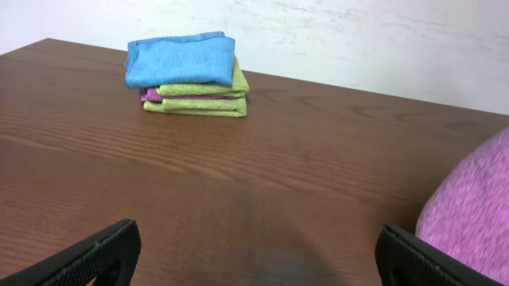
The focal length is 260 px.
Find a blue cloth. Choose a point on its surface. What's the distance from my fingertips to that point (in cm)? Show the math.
Where the fingertips would meet: pixel (253, 234), depth ~ 9.5 cm
Blue cloth: pixel (188, 59), depth ~ 40.8 cm
Ahead = object depth - fingertip depth = 40.8 - 9.5 = 31.3 cm
Right of the fingertips ~ -10.7 cm
Down from the fingertips ~ -16.8 cm
Total distance = sqrt(ahead**2 + right**2 + down**2) = sqrt(31.3**2 + (-10.7)**2 + (-16.8)**2) = 37.1 cm
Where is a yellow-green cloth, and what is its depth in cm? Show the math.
Pixel: (215, 107)
Edges: (144, 106), (246, 106)
Size in the image = 246 - 144 = 102 px
Physical size ~ 16.3 cm
Distance = focal length * physical size / size in the image = 260 * 16.3 / 102 = 41.5 cm
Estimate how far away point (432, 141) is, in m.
0.466
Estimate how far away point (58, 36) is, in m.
0.629
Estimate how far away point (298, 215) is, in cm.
29.8
